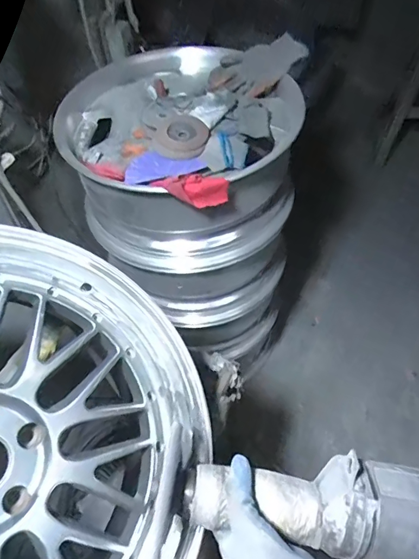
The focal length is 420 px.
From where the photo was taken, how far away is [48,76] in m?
0.997

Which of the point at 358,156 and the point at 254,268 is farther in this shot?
the point at 358,156

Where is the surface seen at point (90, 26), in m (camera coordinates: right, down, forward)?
(-0.291, -0.620, 1.041)

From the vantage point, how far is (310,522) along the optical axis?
0.441m

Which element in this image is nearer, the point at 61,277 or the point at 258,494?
the point at 258,494

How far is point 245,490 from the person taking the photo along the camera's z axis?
0.436m

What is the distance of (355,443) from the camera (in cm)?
128.2

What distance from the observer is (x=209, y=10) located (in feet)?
5.278

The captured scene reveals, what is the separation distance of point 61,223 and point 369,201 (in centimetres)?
130.7

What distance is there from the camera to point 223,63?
2.960ft

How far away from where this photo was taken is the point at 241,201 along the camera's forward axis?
79.1cm

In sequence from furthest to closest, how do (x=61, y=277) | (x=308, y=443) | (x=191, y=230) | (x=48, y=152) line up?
(x=308, y=443), (x=48, y=152), (x=191, y=230), (x=61, y=277)

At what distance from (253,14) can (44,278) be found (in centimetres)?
139.7

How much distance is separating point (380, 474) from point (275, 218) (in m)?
0.606

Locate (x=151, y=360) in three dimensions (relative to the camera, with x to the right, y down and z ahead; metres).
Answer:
(-0.079, 0.110, 0.580)

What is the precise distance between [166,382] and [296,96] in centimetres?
63.4

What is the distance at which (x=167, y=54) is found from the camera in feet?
3.146

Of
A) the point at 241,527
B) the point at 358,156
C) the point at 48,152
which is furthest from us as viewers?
the point at 358,156

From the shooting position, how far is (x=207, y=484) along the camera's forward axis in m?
0.458

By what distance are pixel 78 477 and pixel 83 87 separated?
771 millimetres

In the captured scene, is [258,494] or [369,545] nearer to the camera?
[369,545]

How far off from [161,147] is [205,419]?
1.615 ft

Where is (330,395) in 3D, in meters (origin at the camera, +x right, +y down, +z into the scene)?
(0.381, 0.365, 1.332)
